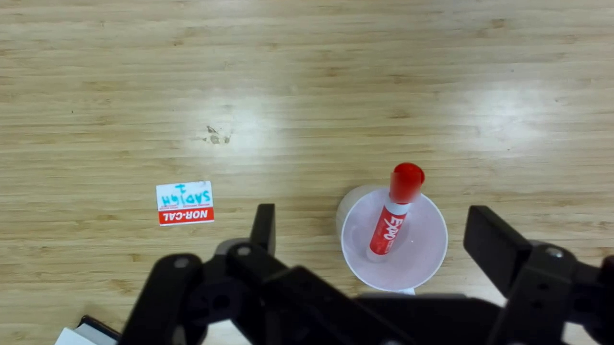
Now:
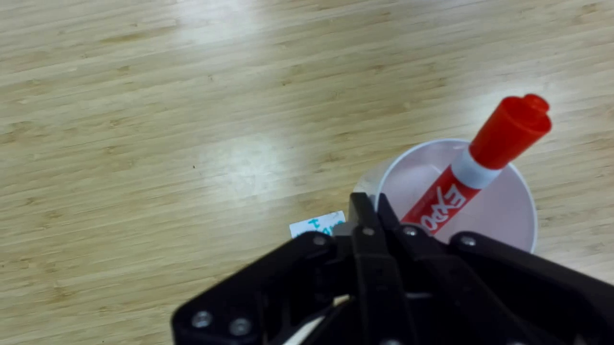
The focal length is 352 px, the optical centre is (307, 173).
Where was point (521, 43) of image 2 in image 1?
[421, 47]
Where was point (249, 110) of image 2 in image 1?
[136, 65]
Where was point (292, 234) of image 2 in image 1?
[158, 195]
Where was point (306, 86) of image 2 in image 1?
[197, 51]
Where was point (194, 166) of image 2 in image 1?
[73, 111]
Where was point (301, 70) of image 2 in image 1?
[195, 34]
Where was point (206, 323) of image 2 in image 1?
on the gripper
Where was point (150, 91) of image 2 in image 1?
[40, 27]
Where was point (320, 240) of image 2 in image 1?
on the gripper
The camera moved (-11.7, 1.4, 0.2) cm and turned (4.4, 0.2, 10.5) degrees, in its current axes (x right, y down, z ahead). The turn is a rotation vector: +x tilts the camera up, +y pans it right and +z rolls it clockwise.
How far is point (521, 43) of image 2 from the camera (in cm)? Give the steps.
Same point in image 1: (421, 47)
Lens distortion: small
Corrected for the turn = (421, 47) rotated by (-4.4, -0.2, -10.5) degrees = (395, 59)
Parallax in x = 395 − 521 = -126 px
Pixels from centre = 395 − 307 = 88 px
Depth = (focal length × move right − pixels from centre × move ahead) / parallax = (352 × (-11.7) − 88 × 0.2) / (-126) = (-4118.4 − 17.6) / (-126) = -4136 / (-126) = 32.8 cm
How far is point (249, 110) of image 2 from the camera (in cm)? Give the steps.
Same point in image 1: (136, 65)
Lens distortion: small
Corrected for the turn = (136, 65) rotated by (-4.4, -0.2, -10.5) degrees = (123, 126)
Parallax in x = 123 − 249 = -126 px
Pixels from centre = 123 − 307 = -184 px
Depth = (focal length × move right − pixels from centre × move ahead) / parallax = (352 × (-11.7) − (-184) × 0.2) / (-126) = (-4118.4 − (-36.8)) / (-126) = -4081.6 / (-126) = 32.4 cm
